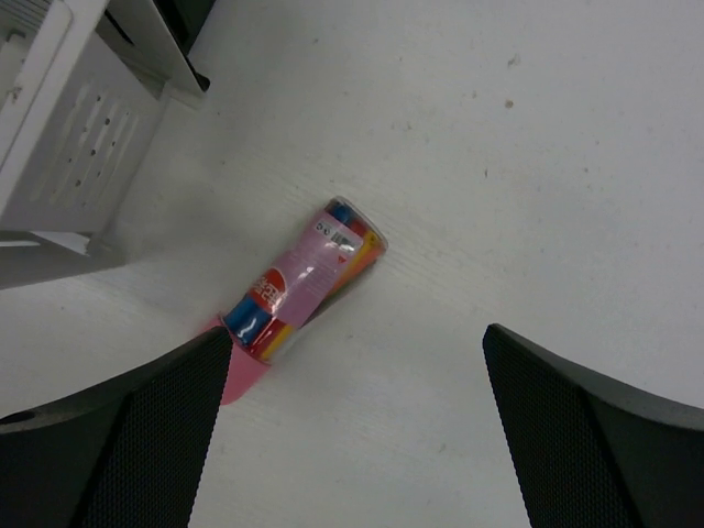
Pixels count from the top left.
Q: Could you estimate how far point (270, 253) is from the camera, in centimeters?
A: 26.1 centimeters
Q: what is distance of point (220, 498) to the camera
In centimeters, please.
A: 26.9 centimeters
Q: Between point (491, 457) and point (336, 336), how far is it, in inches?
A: 5.6 inches
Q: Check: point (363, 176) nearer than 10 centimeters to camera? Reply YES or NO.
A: NO
